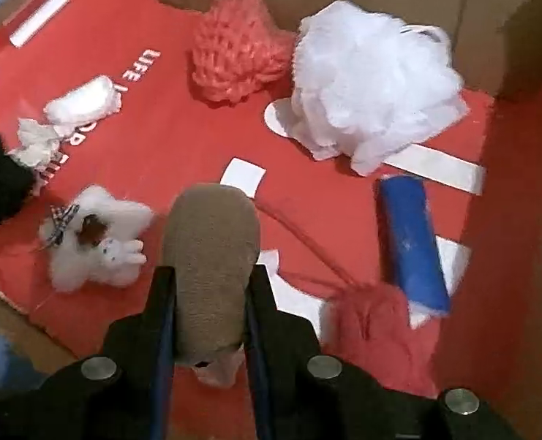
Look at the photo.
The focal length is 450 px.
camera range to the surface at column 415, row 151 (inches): 10.0
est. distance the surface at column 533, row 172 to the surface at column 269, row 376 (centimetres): 20.6
